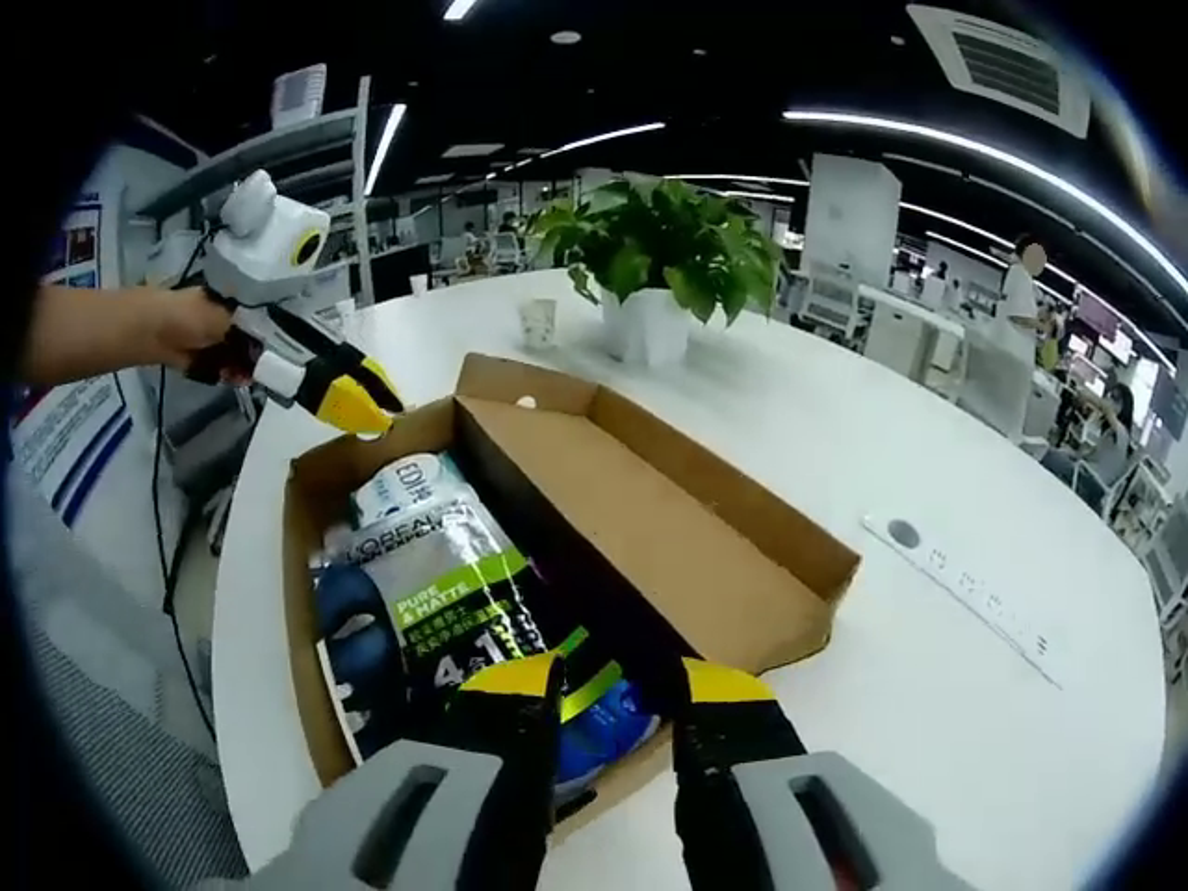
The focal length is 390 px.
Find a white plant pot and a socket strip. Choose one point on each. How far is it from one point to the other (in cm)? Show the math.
White plant pot: pixel (645, 325), depth ~ 55.0 cm
Socket strip: pixel (930, 557), depth ~ 28.0 cm
Gap across the image ~ 39.7 cm
Depth gap = 55.0 - 28.0 = 27.0 cm
Distance = sqrt(gap across the image**2 + depth gap**2) = sqrt(39.7**2 + 27.0**2) = 48.0 cm
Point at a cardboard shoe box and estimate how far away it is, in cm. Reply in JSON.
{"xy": [665, 548], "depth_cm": 21.0}
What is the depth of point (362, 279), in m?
1.49
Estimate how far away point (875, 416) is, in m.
0.51
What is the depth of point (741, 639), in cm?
15.3
